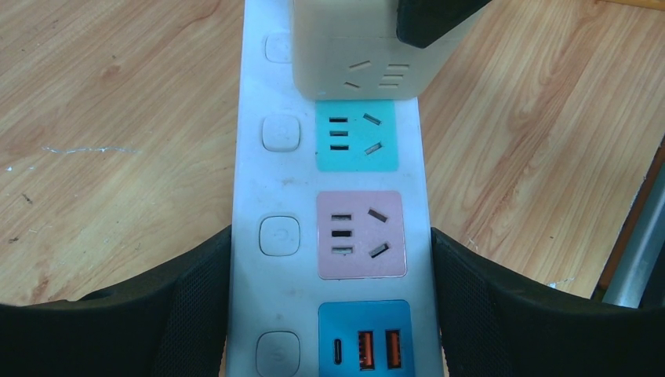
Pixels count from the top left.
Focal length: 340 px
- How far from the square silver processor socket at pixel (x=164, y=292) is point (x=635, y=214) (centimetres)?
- Not visible
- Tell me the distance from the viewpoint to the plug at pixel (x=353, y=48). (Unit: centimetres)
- 10.8 centimeters
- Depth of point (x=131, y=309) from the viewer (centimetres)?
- 6.8 centimeters
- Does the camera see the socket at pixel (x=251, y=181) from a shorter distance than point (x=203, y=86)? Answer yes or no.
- Yes
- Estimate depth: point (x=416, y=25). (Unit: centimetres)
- 9.0 centimeters
